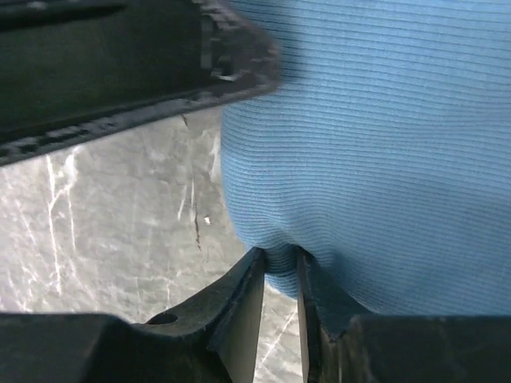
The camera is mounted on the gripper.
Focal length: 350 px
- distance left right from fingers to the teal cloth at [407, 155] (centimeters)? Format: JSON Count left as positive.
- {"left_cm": -4.2}
